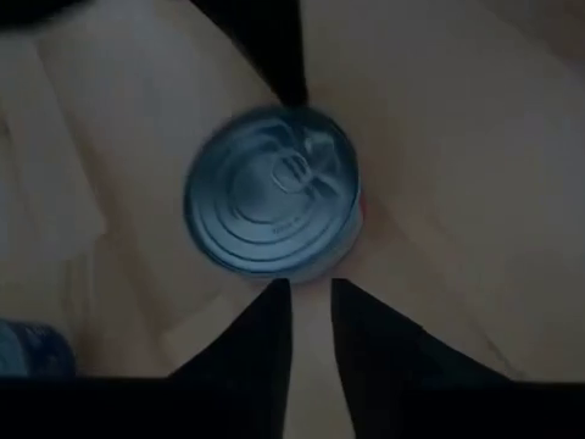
1. What is the true 3D distance from point <513, 299> to point <258, 148>, in inches? Round it. Digits only.
5
2. What is the true 3D distance from point <419, 361> to point <166, 182>, in inches? Round it. Digits only.
8
3. What is the true 3D distance from point <57, 221> to point <542, 227>, in inches? Round it. Digits only.
11
4. Estimate the distance from the camera to point <542, 227>. (Unit: inches) Round it. Digits only.
7
